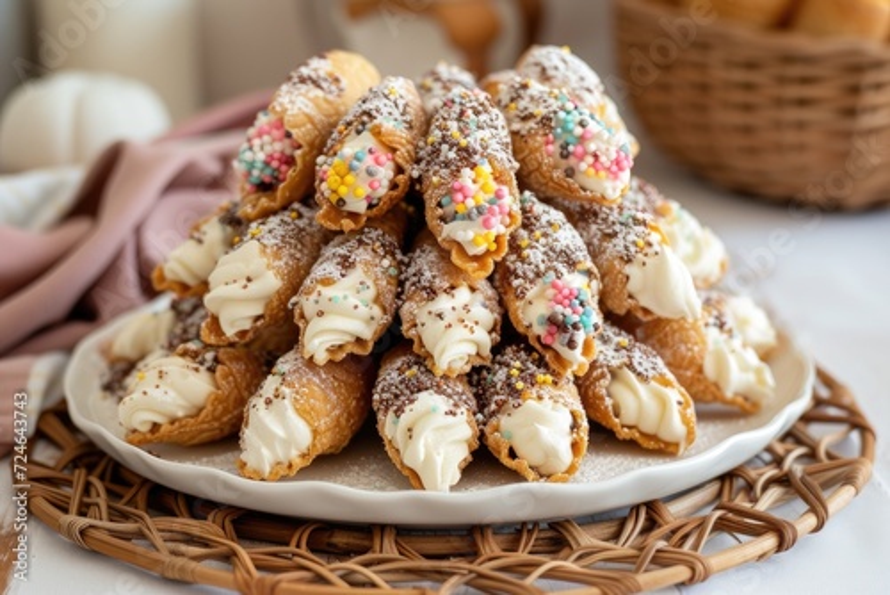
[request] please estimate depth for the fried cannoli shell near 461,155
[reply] 70.6 centimeters
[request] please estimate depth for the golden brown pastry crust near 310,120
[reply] 75.3 centimeters
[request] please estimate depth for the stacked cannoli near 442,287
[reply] 70.2 centimeters
